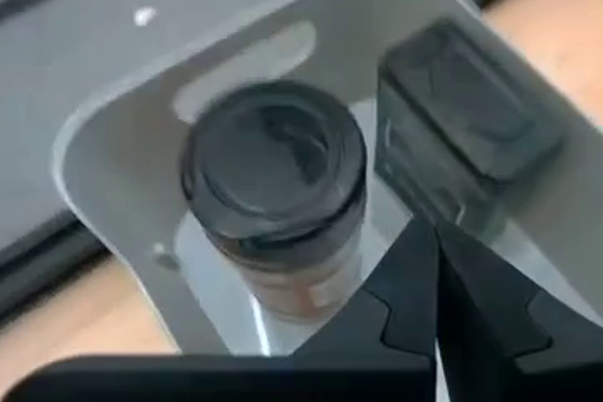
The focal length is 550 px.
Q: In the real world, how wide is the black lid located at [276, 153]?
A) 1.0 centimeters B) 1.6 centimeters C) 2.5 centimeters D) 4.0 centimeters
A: D) 4.0 centimeters
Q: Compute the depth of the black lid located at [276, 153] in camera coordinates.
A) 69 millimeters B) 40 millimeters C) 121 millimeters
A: C) 121 millimeters
